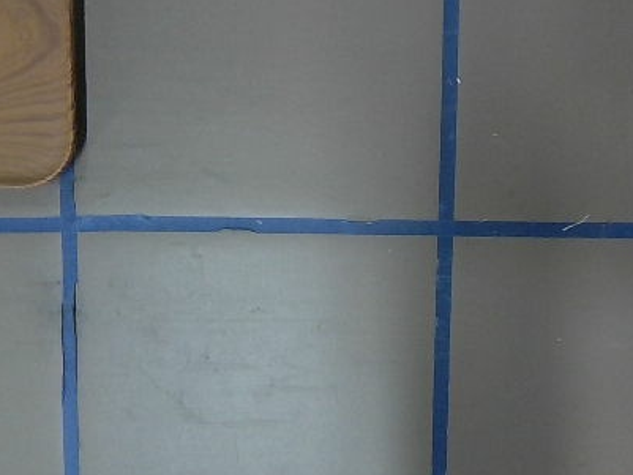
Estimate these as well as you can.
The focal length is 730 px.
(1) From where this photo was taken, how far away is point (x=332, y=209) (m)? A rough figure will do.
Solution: 0.46 meters
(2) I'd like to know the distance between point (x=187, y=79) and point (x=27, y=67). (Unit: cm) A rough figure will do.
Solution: 10 centimeters
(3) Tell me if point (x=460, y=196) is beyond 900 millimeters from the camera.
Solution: no
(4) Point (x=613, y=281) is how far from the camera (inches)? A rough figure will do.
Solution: 18 inches
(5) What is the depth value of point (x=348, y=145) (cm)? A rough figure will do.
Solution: 46 centimeters
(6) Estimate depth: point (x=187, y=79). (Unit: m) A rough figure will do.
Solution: 0.46 meters
